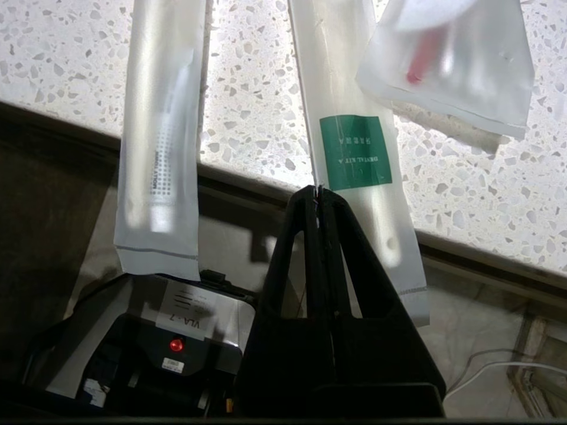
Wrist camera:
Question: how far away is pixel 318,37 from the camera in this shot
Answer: I'd estimate 0.16 m.

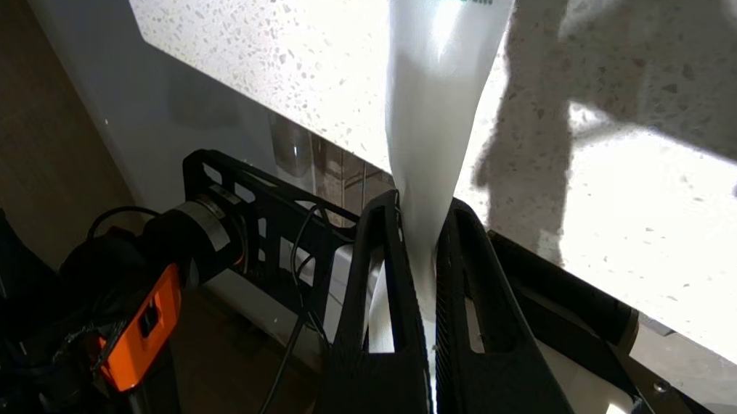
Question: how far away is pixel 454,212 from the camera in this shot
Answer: I'd estimate 0.12 m.

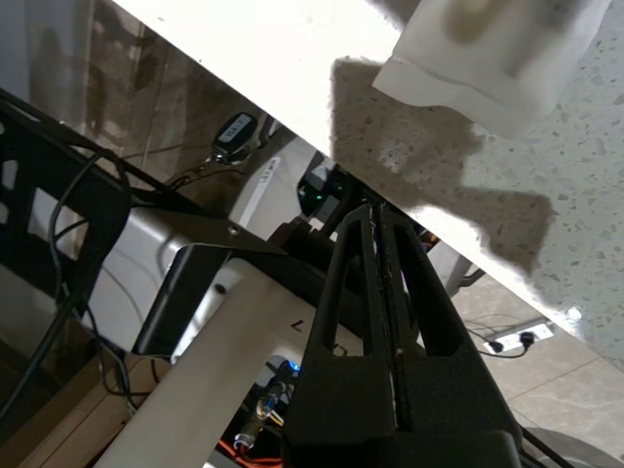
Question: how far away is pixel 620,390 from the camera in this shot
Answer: I'd estimate 1.24 m.

